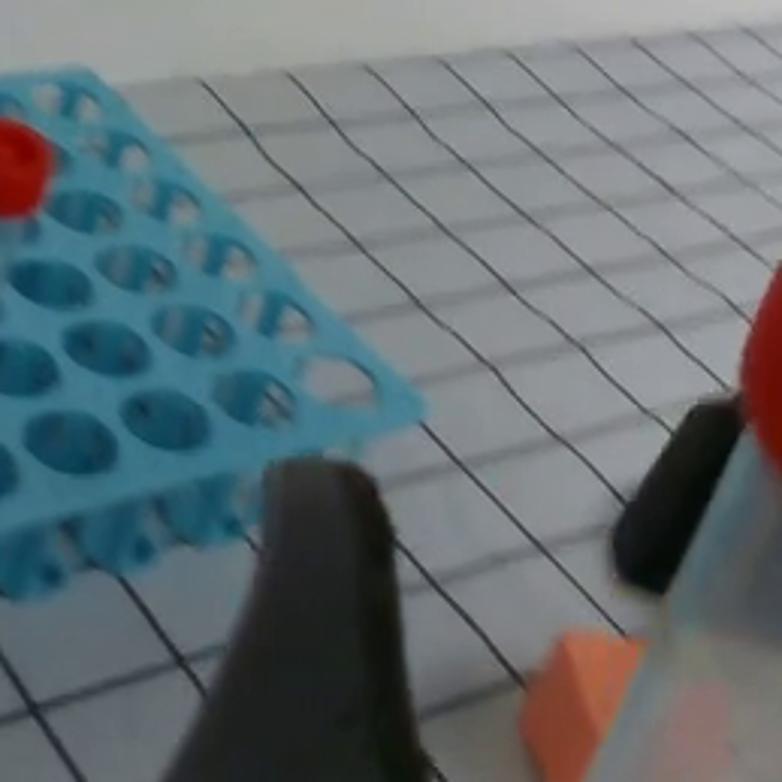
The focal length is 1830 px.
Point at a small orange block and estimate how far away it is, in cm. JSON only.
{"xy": [581, 714], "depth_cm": 48.7}
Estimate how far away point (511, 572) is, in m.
0.572
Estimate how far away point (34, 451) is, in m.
0.512
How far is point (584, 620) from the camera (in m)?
0.564
